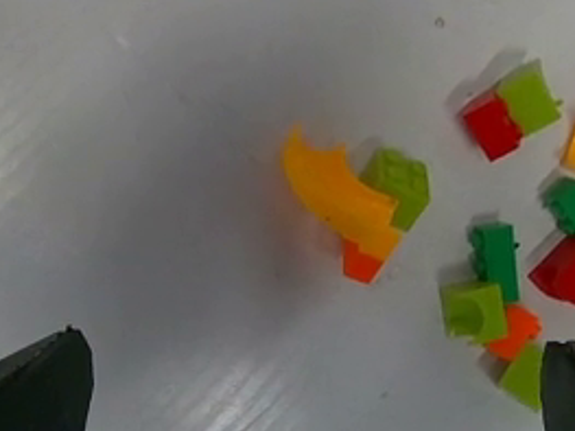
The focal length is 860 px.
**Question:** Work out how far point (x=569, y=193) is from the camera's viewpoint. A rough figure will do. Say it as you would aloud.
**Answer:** Twenty-five centimetres.

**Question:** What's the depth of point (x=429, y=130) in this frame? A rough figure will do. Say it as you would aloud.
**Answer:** Twenty-five centimetres.

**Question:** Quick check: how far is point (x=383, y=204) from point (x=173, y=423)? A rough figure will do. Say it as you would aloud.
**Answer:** Eight centimetres.

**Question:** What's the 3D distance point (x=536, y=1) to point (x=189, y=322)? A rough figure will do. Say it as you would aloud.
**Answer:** Fourteen centimetres.

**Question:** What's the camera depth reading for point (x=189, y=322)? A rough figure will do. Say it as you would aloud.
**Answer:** Twenty-four centimetres.

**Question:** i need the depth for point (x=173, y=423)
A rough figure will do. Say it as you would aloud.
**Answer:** Twenty-four centimetres.

